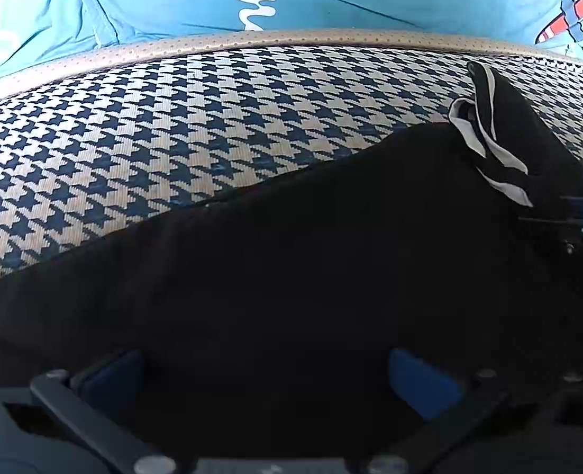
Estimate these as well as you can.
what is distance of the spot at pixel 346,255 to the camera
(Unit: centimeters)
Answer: Roughly 17 centimeters
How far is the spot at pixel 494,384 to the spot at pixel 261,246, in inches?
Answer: Roughly 5 inches
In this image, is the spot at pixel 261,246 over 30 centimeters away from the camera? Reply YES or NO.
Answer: NO
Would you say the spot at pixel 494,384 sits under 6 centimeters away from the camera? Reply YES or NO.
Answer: NO
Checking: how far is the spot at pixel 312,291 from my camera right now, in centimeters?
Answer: Roughly 16 centimeters
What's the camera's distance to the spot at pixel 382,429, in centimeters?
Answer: Roughly 13 centimeters
